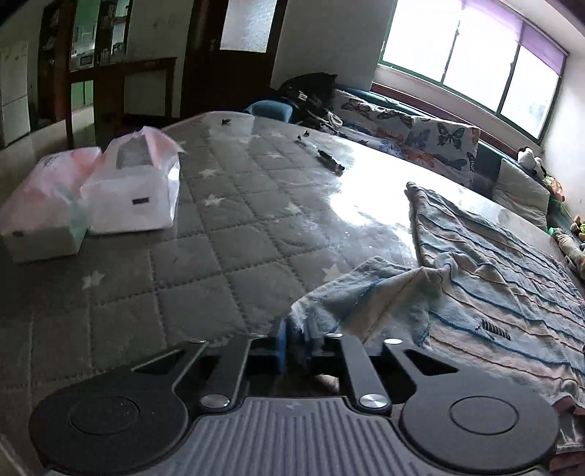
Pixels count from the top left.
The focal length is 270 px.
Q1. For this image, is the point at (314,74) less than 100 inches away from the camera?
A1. yes

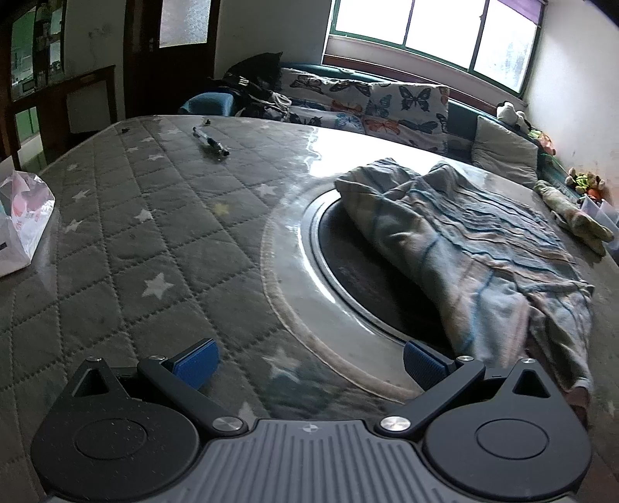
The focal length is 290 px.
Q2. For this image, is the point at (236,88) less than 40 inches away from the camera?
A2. no

